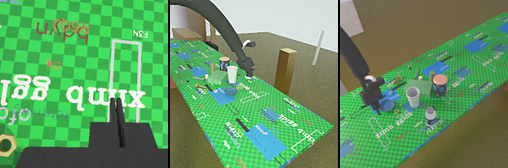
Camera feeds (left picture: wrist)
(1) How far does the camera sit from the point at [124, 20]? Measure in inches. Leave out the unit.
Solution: 11.4
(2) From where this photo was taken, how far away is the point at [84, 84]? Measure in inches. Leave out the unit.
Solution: 11.0
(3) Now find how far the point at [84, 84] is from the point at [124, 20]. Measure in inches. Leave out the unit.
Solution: 3.6
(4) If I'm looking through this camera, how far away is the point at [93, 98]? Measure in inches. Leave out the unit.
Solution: 11.0
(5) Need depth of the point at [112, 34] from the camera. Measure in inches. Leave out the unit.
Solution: 11.3
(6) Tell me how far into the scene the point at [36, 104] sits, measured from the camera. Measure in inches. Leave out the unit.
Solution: 10.7
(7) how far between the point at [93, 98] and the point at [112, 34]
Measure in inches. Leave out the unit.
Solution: 3.1
